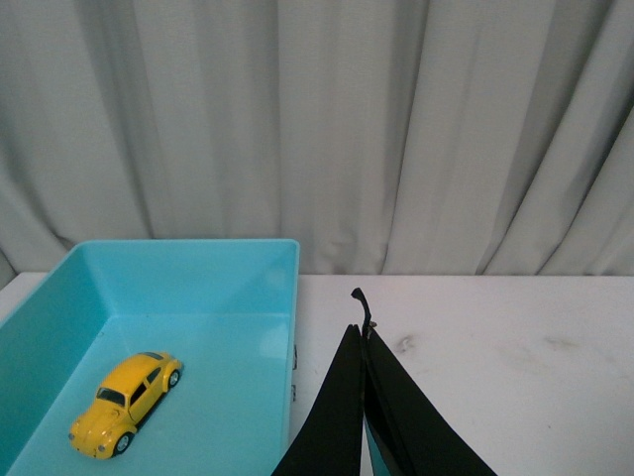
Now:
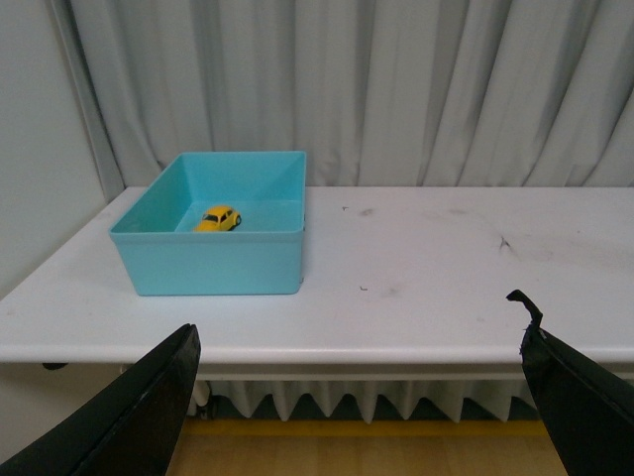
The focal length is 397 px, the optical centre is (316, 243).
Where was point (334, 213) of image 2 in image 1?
hidden
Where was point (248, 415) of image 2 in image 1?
hidden
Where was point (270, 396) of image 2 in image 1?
hidden
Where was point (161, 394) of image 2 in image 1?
on the gripper
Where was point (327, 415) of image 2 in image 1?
hidden
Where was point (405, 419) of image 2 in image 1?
hidden
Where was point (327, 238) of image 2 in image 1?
hidden
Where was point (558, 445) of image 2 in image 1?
on the gripper
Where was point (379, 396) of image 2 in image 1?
hidden
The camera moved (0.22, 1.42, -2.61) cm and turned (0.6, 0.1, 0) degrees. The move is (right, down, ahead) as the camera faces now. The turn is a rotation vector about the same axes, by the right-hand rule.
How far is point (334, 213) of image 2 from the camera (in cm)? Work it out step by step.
In image 1: hidden, so can't triangulate
Estimated depth: about 75.8 cm
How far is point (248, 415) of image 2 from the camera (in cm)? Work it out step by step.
In image 1: hidden, so can't triangulate
Estimated depth: about 95.8 cm
